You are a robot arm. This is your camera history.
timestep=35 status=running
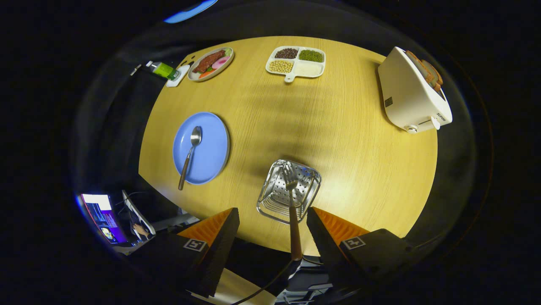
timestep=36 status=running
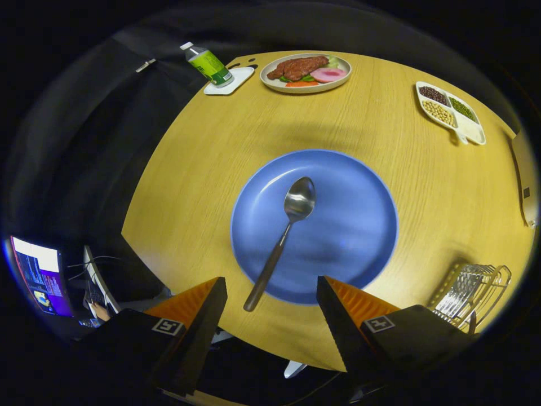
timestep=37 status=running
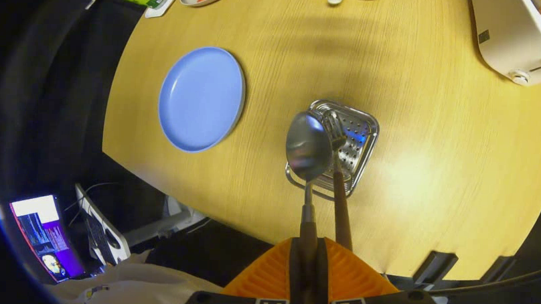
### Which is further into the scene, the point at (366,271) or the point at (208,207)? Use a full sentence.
Between the point at (366,271) and the point at (208,207), the more distant from the lens is the point at (208,207).

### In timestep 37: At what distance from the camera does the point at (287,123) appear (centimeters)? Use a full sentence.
The distance from the camera to the point at (287,123) is 31.9 cm.

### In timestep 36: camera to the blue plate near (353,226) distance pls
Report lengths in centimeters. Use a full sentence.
The estimated depth of the blue plate near (353,226) from the camera is 20.4 cm.

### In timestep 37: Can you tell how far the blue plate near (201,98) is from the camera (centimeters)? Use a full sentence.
The blue plate near (201,98) has a depth from the camera of 38.1 cm.

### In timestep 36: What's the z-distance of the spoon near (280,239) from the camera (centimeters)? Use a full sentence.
The range from the camera to the spoon near (280,239) is 22.3 cm.

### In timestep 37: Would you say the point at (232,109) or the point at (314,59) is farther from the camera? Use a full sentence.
Of the point at (232,109) and the point at (314,59), the more distant from the viewpoint is the point at (232,109).

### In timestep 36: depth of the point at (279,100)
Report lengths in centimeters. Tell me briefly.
The point at (279,100) sits 31.3 cm from the camera.

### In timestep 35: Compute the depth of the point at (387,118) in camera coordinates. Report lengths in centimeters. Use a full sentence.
Measured from the camera, the point at (387,118) is 22.9 cm away.

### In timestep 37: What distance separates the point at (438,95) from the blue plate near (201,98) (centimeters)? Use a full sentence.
The segment joining the point at (438,95) and the blue plate near (201,98) has a length of 38.4 cm.

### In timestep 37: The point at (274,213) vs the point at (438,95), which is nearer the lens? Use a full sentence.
Between the point at (274,213) and the point at (438,95), the one more in the foreground is the point at (438,95).

